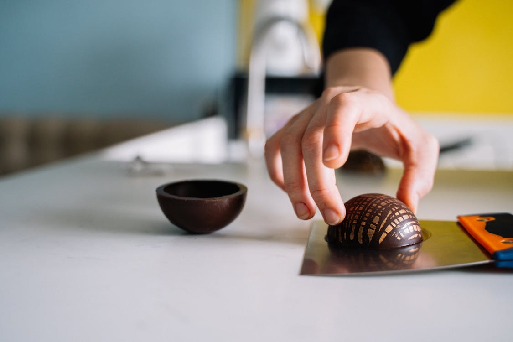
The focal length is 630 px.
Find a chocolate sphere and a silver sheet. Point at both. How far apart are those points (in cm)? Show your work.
Chocolate sphere: at (375, 224), depth ≈ 46.9 cm
Silver sheet: at (394, 260), depth ≈ 45.0 cm
Difference across the image ≈ 2.6 cm
Depth difference = 46.9 − 45.0 = 1.9 cm
Straight-line distance = √(difference across the image² + depth difference²) = √(2.6² + 1.9²) = 3.2 cm
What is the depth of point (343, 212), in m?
0.482
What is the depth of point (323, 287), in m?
0.423
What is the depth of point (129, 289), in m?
0.418
